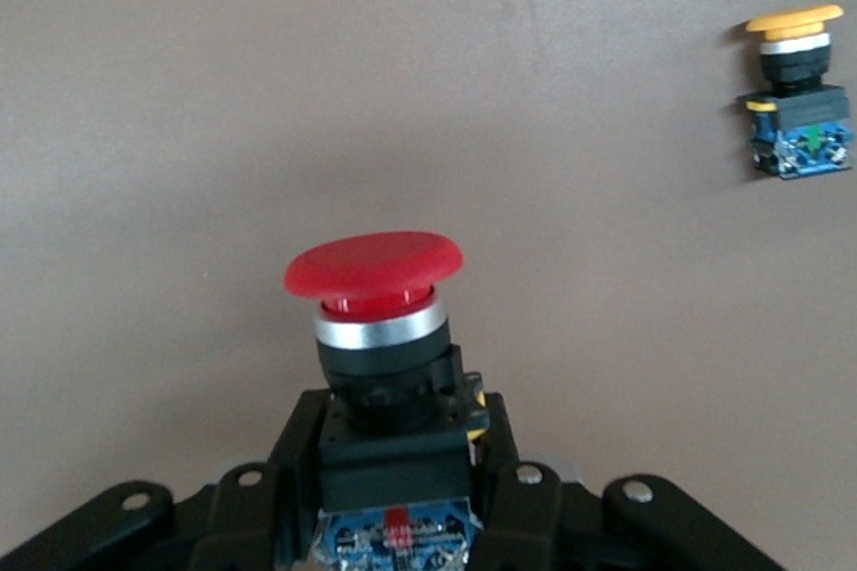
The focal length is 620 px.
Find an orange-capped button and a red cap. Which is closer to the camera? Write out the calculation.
Orange-capped button: at (797, 94), depth ≈ 28.2 cm
Red cap: at (374, 264), depth ≈ 13.1 cm
Comparison: 13.1 < 28.2
Answer: red cap
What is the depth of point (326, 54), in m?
0.310
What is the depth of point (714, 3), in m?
0.300
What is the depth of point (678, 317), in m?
0.330
